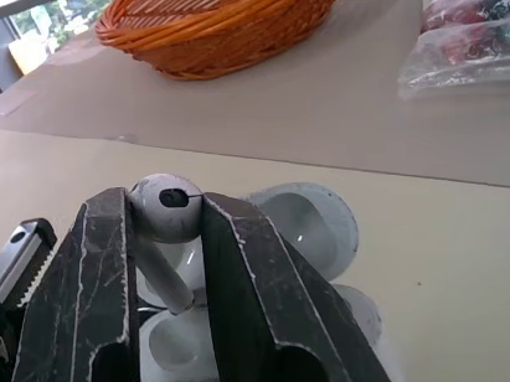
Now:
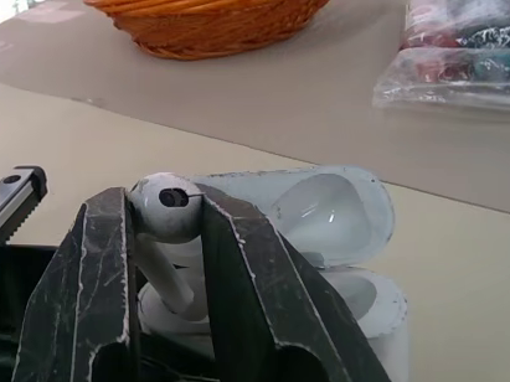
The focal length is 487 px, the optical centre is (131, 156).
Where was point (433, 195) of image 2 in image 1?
[475, 185]
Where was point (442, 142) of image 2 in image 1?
[479, 124]
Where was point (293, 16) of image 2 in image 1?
[306, 17]
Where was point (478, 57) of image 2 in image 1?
[502, 29]
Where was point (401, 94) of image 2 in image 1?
[427, 82]
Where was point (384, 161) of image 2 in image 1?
[419, 155]
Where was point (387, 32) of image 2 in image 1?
[409, 11]
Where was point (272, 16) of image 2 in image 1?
[284, 22]
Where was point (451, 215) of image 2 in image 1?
[496, 204]
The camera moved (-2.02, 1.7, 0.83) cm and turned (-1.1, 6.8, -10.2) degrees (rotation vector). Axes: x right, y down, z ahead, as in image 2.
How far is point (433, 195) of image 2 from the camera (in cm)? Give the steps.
Match in image 1: (475, 185)
Lens distortion: too large to triangulate
Depth ~ 25.4 cm
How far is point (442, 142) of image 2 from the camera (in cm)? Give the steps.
Match in image 1: (479, 124)
Lens distortion: too large to triangulate
Depth ~ 28.8 cm
